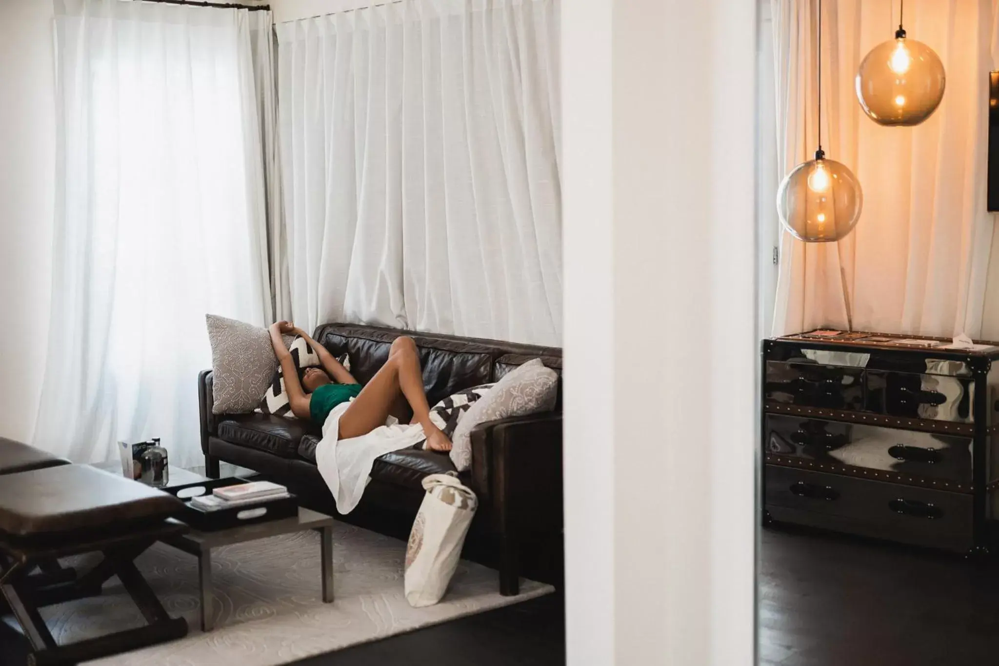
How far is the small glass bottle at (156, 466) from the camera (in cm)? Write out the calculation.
Endpoints: (157, 437), (155, 487)
Physical size: about 19.7 cm
Size in pixels = sqrt((157 - 155)^2 + (487 - 437)^2) = 50 px
Focal length: about 1060 px
Depth = focal length * physical size / size in pixels = 1060 * 19.7 / 50 = 417.6 cm
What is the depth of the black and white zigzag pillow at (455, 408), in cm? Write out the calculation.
Endpoints: (414, 447), (495, 383)
Physical size: about 42.7 cm
Size in pixels = sqrt((495 - 414)^2 + (447 - 383)^2) = 103 px
Depth = focal length * physical size / size in pixels = 1060 * 42.7 / 103 = 439.4 cm
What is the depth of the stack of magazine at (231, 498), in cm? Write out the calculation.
Endpoints: (188, 504), (285, 486)
Physical size: about 34.9 cm
Size in pixels = sqrt((285 - 188)^2 + (504 - 486)^2) = 99 px
Depth = focal length * physical size / size in pixels = 1060 * 34.9 / 99 = 373.7 cm
